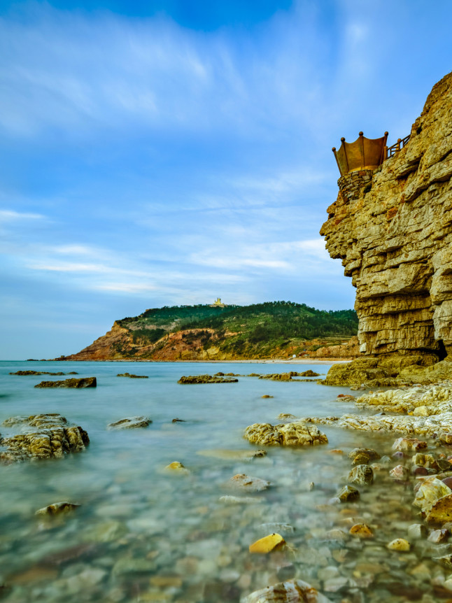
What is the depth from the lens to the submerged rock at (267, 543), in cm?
324.4
